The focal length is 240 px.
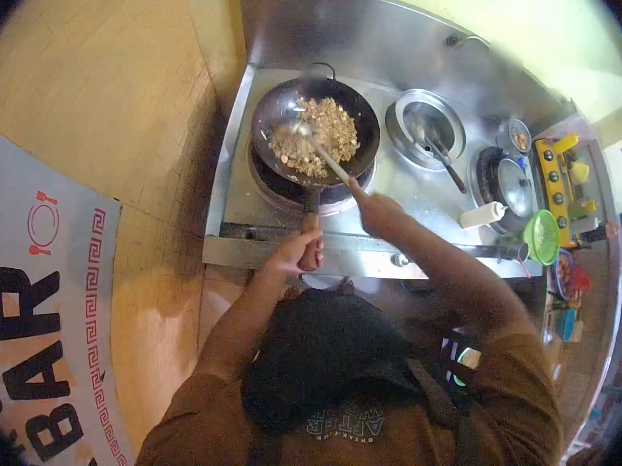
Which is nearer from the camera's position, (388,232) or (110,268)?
(388,232)

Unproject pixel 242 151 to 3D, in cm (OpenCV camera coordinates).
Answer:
(-21.1, -25.0, 68.7)

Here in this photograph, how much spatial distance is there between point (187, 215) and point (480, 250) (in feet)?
3.925

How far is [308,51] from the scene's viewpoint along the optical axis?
2.556ft

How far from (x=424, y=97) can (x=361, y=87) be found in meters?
0.243

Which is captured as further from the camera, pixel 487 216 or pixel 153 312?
pixel 153 312

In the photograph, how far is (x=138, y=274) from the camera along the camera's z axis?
606mm

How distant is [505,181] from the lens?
0.637 meters

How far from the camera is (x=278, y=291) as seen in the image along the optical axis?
47.5cm

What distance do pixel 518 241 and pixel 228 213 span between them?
1.053 metres

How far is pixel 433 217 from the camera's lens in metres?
0.716

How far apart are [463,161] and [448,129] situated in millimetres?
152

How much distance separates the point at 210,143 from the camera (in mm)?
1069

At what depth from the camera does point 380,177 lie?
756mm

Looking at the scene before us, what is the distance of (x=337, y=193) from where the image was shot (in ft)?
2.123

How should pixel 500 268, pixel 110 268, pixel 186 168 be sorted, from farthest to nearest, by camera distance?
pixel 186 168, pixel 500 268, pixel 110 268

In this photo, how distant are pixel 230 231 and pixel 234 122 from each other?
34.8 cm

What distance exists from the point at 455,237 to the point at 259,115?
76.2cm

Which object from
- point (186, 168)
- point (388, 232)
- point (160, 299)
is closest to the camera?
point (388, 232)

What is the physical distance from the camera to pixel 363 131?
64.0cm

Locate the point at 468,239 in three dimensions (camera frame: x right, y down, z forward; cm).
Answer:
(57.7, 2.7, 74.2)

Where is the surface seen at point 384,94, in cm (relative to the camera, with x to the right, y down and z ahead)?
(27.5, -51.5, 75.8)

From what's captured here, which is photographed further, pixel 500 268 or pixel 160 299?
pixel 160 299
